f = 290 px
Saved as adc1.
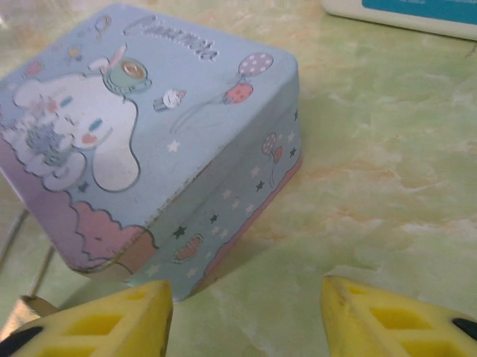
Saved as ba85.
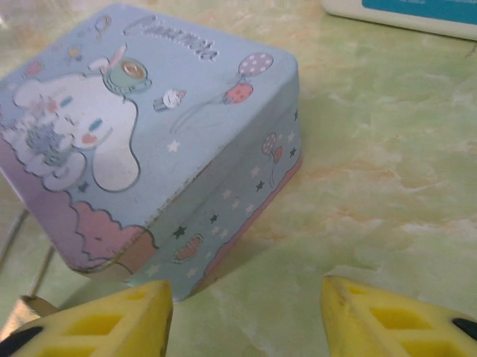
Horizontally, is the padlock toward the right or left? Left.
